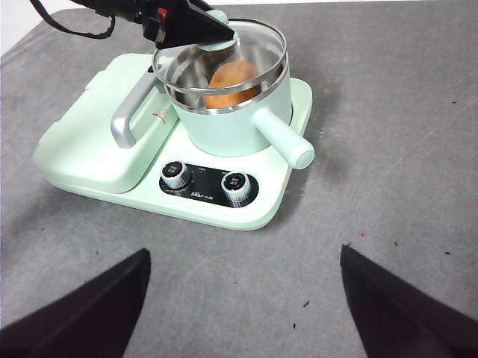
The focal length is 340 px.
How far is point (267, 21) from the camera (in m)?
0.721
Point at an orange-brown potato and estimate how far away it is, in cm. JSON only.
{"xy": [237, 71], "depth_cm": 40.7}
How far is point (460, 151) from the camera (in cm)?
44.4
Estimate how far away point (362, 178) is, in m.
0.449
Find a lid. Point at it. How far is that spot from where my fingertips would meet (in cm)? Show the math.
Where the fingertips would meet: at (247, 258), depth ~ 12.3 cm
Lid: at (184, 68), depth ~ 41.6 cm
Forward = object depth - fingertip depth = 41.6 - 12.3 = 29.3 cm
Right of the fingertips ~ -7.5 cm
Down from the fingertips ~ -16.4 cm
Straight-line distance = sqrt(forward**2 + right**2 + down**2) = sqrt(29.3**2 + (-7.5)**2 + (-16.4)**2) = 34.4 cm
